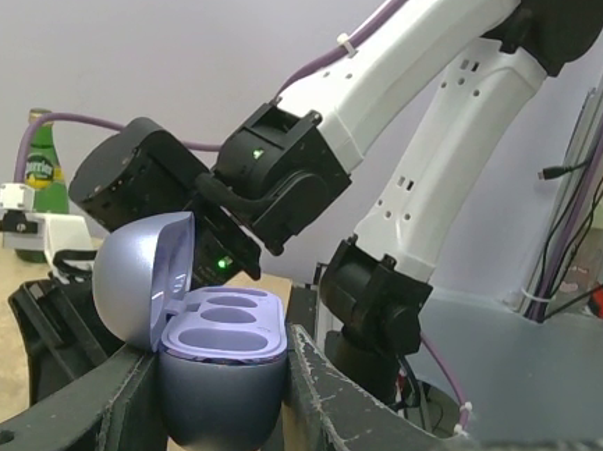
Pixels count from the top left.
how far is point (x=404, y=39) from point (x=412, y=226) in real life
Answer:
About 148 mm.
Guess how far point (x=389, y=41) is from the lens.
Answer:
About 370 mm.
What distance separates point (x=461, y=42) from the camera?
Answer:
About 394 mm.
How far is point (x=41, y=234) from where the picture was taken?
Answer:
About 371 mm.
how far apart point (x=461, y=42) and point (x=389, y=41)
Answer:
About 60 mm.
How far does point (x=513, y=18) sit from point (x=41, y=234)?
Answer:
About 372 mm.
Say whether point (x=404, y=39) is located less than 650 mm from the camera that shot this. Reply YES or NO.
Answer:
YES.
